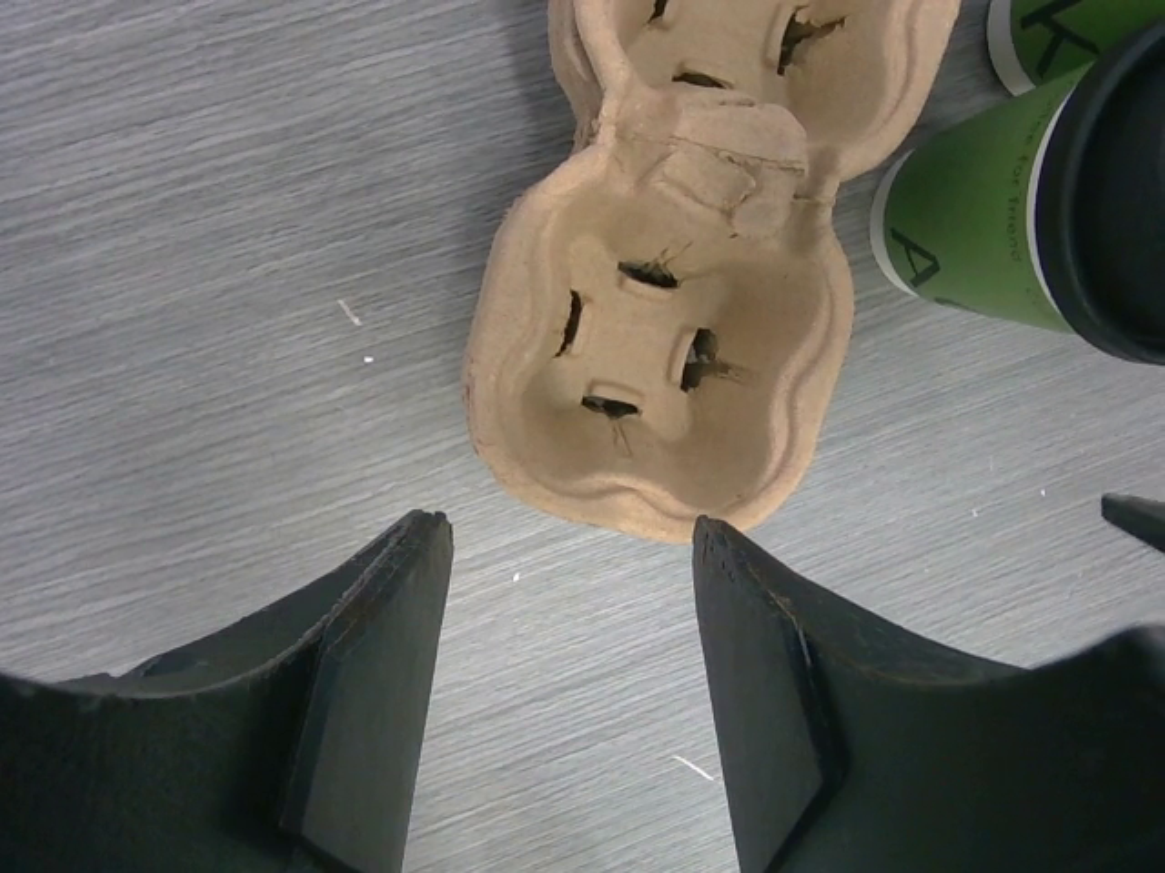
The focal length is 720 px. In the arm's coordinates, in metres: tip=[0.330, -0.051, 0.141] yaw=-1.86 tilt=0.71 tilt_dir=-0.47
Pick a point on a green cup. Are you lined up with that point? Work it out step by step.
Green cup: at (1042, 40)
Spot straight below the gripper: (541, 472)
Gap right in the picture ≈ 0.177 m
Gap up in the picture ≈ 0.136 m
Picture right, in the arm's axes = (cos(yaw), sin(yaw)) = (cos(-1.86), sin(-1.86)) = (-0.285, -0.958)
Picture up, in the arm's axes = (-sin(yaw), cos(yaw)) = (0.958, -0.285)
Move = gap right × picture right + gap up × picture up = 0.177 × (-0.285, -0.958) + 0.136 × (0.958, -0.285) = (0.080, -0.208) m
Target = tip + move = (0.330, -0.051) + (0.080, -0.208) = (0.410, -0.259) m
Distance to move = √(0.080² + (-0.208)²) = 0.223 m
Lined up (within 0.02 m)? 0.223 ≥ 0.02, so no
